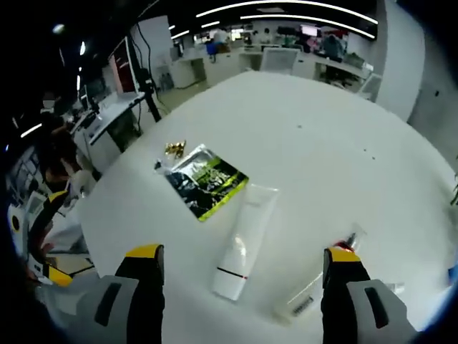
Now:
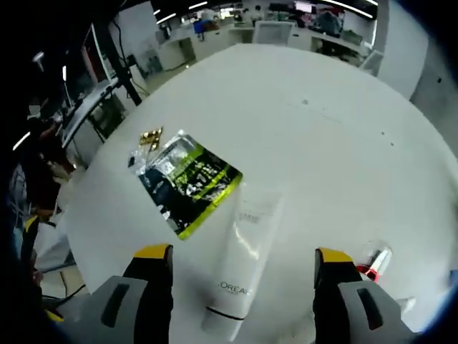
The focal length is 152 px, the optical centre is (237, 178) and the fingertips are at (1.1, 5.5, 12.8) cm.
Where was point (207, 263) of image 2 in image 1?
[218, 238]
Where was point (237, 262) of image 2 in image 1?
[243, 236]
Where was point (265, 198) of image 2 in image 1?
[265, 193]
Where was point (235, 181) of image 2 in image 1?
[243, 183]
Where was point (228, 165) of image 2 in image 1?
[238, 171]
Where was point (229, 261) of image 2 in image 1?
[236, 235]
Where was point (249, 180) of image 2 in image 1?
[253, 182]
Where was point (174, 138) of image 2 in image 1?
[196, 150]
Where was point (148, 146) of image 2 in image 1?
[173, 155]
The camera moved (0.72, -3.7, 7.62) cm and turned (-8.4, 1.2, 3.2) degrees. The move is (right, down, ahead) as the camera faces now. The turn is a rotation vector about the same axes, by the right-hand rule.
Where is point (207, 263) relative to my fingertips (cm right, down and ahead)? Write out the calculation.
In image 1: (218, 238)
Lens distortion: too large to triangulate
Depth by eye ~ 15.8 cm
Right of the camera ~ -3.6 cm
Down from the camera ~ 10.1 cm
From the fingertips = (right, down, depth) - fingertips = (-3.6, 10.1, 15.8) - (1.1, 5.5, 12.8) = (-4.7, 4.6, 3.0) cm
If I closed now, would that point be between the fingertips? no
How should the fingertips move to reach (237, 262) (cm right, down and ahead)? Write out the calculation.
In image 1: (243, 236)
Lens distortion: too large to triangulate
Depth by eye ~ 14.1 cm
Right of the camera ~ 0.0 cm
Down from the camera ~ 8.7 cm
From the fingertips = (right, down, depth) - fingertips = (0.0, 8.7, 14.1) - (1.1, 5.5, 12.8) = (-1.1, 3.2, 1.3) cm
If I closed now, would that point be between the fingertips? no
